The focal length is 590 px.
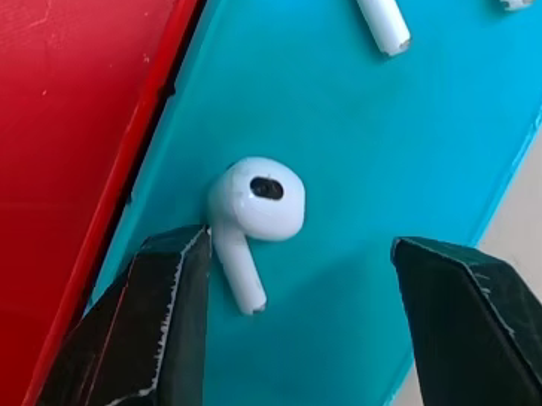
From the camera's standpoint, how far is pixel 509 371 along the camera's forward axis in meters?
0.066

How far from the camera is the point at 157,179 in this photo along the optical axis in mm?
100

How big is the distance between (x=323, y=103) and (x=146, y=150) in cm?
3.2

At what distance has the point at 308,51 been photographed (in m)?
0.101

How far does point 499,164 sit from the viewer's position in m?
0.116

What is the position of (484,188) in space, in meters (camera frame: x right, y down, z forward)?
(0.042, -0.003, 0.116)

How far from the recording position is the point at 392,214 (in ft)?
0.367

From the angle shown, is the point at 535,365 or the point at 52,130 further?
the point at 52,130

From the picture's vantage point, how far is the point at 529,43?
112mm

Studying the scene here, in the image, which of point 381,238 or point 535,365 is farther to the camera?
point 381,238

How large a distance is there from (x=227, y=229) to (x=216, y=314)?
0.71 inches

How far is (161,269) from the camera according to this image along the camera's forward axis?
0.079 metres

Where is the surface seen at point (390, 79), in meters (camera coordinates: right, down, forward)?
(0.022, -0.022, 0.107)

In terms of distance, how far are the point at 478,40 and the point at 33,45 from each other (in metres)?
0.079

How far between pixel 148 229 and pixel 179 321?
36 mm

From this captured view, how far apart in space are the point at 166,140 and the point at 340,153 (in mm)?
31

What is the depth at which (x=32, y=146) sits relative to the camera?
9.9 cm

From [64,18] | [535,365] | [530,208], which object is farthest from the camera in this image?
[530,208]

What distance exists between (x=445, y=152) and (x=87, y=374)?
7.8cm

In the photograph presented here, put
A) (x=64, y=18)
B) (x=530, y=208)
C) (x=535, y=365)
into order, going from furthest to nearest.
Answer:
(x=530, y=208) → (x=64, y=18) → (x=535, y=365)

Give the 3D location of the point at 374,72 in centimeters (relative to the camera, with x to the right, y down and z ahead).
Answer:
(1.8, -2.3, 10.6)

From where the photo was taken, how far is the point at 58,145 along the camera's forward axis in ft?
0.326
